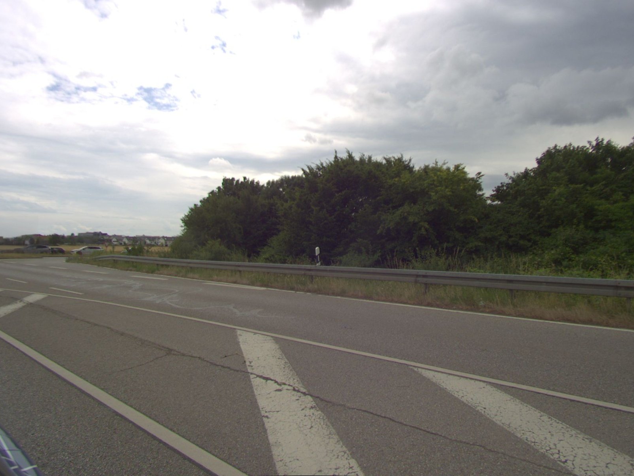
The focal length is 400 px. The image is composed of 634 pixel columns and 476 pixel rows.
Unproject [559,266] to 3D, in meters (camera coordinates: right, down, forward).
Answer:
(9.19, 1.04, 15.15)

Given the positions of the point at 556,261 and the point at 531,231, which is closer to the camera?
the point at 556,261

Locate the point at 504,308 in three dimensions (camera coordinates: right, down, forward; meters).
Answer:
(3.84, 1.41, 8.17)

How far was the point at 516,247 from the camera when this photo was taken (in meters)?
17.6

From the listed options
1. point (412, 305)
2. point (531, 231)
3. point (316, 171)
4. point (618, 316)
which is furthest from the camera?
point (316, 171)

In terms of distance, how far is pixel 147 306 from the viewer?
934cm

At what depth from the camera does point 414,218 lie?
18.1 metres

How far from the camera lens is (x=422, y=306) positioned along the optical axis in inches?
359

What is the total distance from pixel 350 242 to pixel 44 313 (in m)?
15.4

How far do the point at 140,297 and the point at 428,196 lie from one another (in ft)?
44.9

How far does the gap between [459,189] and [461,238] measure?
9.40ft

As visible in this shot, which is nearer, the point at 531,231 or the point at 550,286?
the point at 550,286

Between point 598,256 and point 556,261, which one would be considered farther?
point 556,261

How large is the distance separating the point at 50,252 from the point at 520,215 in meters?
64.1

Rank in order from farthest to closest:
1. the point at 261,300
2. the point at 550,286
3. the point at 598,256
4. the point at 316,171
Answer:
the point at 316,171 → the point at 598,256 → the point at 261,300 → the point at 550,286

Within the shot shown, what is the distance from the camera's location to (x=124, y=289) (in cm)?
1310

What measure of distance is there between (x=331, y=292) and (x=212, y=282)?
5.99 m

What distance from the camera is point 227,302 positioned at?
9.93 metres

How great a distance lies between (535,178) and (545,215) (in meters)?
3.67

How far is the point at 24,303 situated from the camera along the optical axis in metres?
10.1

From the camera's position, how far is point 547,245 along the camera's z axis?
1592 cm

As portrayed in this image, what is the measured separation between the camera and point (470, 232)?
1981cm

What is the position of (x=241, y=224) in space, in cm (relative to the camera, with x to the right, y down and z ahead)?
(-612, -107, 3198)
